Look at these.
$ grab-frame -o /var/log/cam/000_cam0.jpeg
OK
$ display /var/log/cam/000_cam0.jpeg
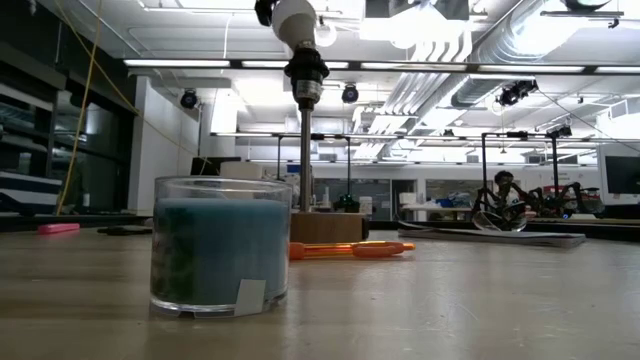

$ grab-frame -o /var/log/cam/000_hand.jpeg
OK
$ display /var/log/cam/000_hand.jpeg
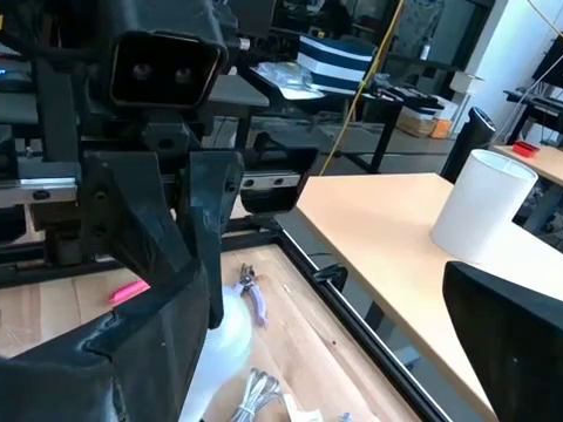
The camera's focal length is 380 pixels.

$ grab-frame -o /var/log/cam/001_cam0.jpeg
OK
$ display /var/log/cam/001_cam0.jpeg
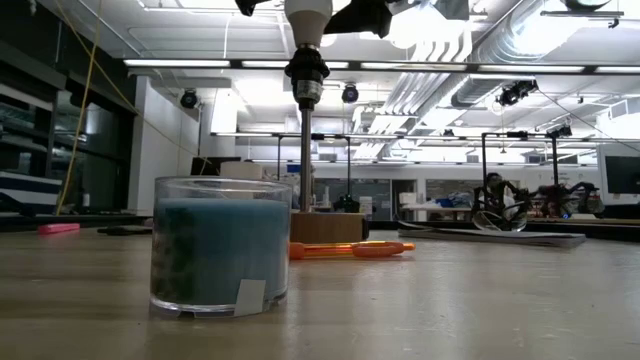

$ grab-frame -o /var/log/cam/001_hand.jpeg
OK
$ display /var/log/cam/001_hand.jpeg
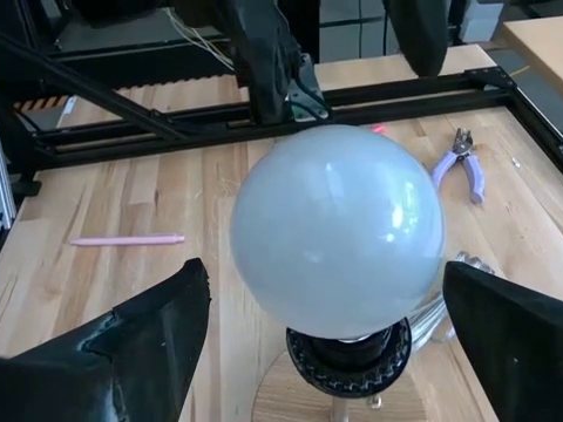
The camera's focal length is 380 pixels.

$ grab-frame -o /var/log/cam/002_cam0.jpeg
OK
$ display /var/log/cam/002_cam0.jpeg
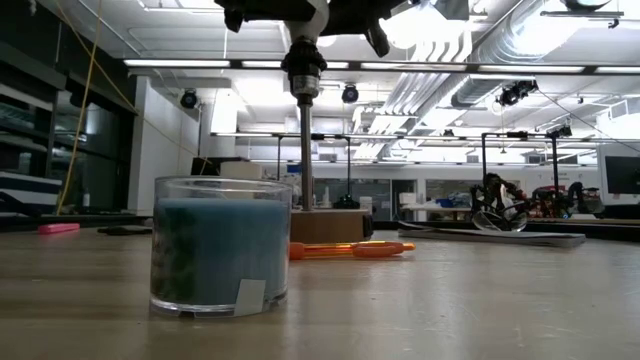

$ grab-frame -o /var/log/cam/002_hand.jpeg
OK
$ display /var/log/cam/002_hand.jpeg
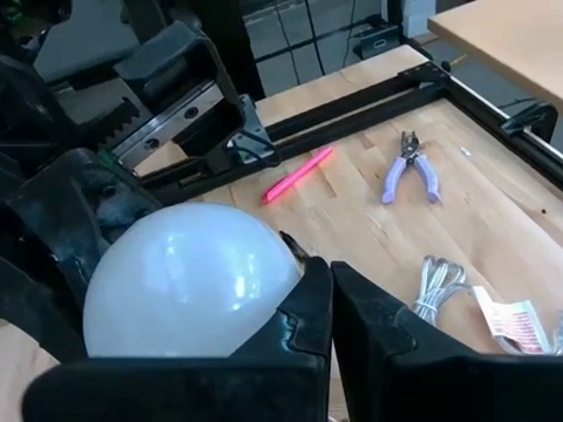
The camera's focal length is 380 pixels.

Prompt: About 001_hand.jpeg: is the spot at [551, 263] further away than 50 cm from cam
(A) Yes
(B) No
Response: B

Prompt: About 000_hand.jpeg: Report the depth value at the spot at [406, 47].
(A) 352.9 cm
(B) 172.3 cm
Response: A

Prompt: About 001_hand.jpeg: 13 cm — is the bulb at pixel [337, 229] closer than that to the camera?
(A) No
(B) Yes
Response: B

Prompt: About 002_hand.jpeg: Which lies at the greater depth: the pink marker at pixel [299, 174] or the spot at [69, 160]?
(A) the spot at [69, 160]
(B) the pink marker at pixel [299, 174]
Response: B

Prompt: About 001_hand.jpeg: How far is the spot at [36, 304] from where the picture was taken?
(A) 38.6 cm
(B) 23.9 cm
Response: A

